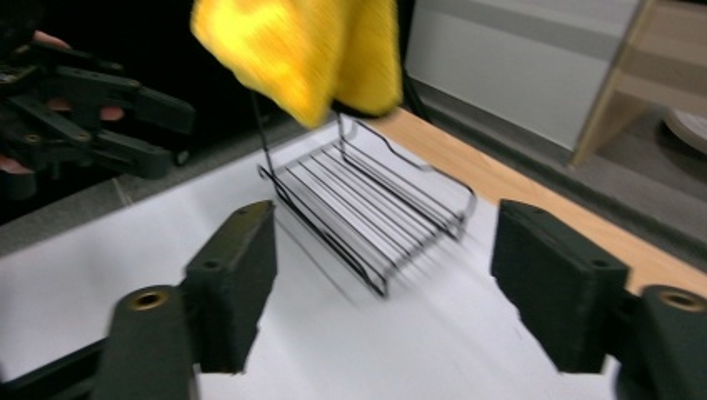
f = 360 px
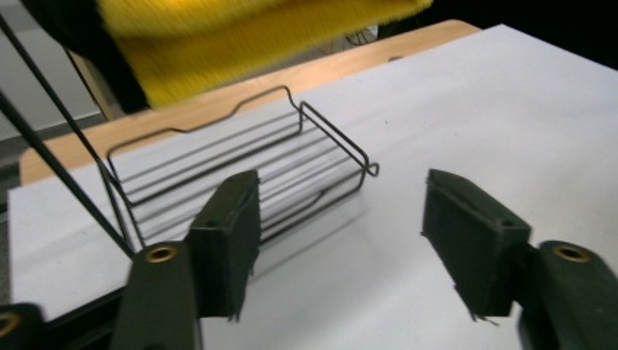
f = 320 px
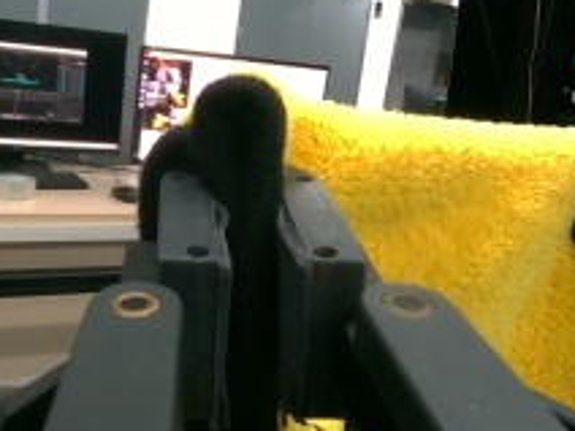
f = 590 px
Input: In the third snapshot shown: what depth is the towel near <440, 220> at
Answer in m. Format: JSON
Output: {"estimate_m": 0.165}
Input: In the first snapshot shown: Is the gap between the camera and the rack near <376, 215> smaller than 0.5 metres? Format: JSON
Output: {"estimate": true}
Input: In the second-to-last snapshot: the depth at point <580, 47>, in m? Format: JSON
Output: {"estimate_m": 0.906}
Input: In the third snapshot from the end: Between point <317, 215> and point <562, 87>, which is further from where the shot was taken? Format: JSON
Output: {"estimate": "point <562, 87>"}
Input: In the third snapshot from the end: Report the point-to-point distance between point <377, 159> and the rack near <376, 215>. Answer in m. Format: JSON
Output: {"estimate_m": 0.109}
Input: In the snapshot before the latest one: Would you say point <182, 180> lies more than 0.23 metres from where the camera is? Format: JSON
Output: {"estimate": true}
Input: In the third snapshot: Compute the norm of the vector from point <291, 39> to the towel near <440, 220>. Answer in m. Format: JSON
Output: {"estimate_m": 5.204}
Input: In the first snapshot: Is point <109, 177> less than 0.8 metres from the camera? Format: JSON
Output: {"estimate": false}
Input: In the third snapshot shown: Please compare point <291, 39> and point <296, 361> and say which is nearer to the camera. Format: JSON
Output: {"estimate": "point <296, 361>"}
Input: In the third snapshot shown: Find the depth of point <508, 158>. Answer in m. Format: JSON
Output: {"estimate_m": 0.164}
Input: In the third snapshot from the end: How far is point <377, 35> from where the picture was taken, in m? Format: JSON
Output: {"estimate_m": 0.203}
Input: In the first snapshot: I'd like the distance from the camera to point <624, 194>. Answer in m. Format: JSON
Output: {"estimate_m": 1.286}
